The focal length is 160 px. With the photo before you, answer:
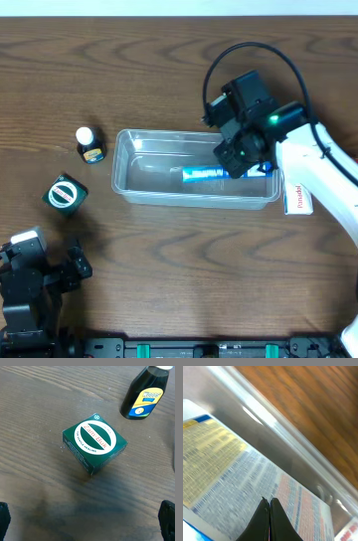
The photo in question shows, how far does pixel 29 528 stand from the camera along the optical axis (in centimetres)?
16.6

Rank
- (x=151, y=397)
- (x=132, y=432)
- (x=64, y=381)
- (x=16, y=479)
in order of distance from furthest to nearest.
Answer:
1. (x=64, y=381)
2. (x=132, y=432)
3. (x=151, y=397)
4. (x=16, y=479)

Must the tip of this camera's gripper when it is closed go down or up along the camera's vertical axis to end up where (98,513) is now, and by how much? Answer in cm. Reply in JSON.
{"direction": "down", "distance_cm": 3.7}

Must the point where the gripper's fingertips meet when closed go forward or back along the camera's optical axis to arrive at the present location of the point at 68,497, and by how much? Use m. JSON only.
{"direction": "forward", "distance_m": 0.095}

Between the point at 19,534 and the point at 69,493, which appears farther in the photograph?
the point at 69,493

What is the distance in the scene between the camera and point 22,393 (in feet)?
0.877

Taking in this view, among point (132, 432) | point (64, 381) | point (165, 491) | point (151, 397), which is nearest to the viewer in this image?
point (165, 491)

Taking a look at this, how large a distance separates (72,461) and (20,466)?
2.65 inches

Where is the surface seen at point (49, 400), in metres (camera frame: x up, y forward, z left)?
(0.090, 0.268, 0.065)

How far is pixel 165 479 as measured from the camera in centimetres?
22.5

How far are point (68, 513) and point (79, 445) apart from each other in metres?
0.082

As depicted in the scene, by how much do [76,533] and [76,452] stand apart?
96 mm

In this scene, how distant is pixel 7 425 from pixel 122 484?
0.185 meters

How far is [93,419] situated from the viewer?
0.227 m

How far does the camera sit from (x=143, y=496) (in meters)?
0.206

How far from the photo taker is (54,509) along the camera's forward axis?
18.0 centimetres

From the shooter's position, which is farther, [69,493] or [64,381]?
[64,381]

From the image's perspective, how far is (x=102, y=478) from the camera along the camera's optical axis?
0.210m

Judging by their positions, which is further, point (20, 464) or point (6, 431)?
point (6, 431)

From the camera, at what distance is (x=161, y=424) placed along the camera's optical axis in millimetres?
281

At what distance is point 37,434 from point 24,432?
0.018m

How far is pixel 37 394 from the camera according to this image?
0.888ft

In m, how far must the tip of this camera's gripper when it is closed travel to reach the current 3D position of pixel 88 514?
0.096

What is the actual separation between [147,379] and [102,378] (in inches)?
5.12

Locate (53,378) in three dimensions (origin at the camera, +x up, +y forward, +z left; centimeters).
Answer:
(14.5, 30.0, 6.5)

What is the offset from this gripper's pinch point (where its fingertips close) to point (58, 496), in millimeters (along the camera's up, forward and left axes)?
(-18, 93, 30)

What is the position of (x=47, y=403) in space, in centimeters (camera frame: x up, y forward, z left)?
(8.4, 26.4, 6.7)
